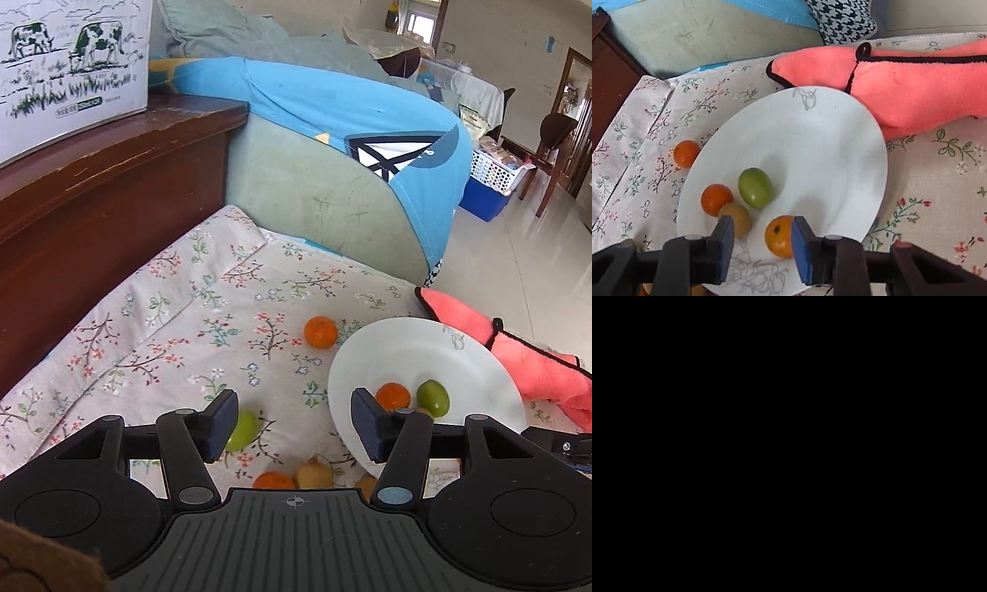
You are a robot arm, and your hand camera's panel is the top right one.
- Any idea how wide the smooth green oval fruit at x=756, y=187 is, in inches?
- Approximately 1.1 in.
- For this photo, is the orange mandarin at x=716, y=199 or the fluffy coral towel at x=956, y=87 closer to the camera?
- The fluffy coral towel, it seems.
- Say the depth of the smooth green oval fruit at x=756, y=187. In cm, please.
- Somewhere near 25.7 cm.
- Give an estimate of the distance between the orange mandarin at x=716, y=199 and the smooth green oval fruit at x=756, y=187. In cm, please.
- I'd say 3.8 cm.
